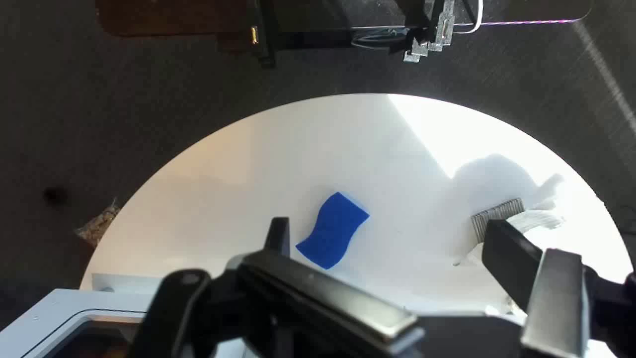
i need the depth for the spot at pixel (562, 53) 1.25 m
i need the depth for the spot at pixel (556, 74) 1.27 m
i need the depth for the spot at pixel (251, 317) 0.11 m
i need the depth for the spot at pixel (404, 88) 1.28 m
